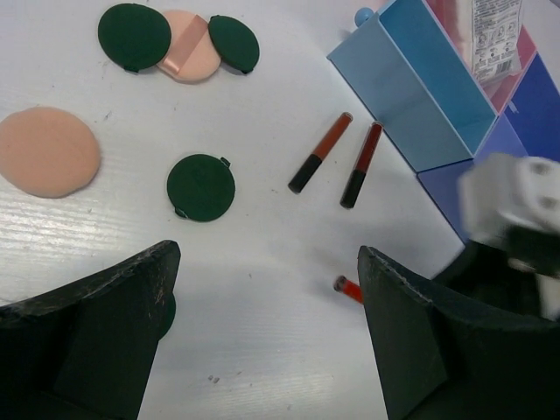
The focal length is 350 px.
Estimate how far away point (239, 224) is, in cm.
28.7
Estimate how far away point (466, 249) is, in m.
0.219
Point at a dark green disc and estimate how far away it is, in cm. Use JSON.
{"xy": [201, 184], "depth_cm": 26.9}
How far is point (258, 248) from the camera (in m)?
0.292
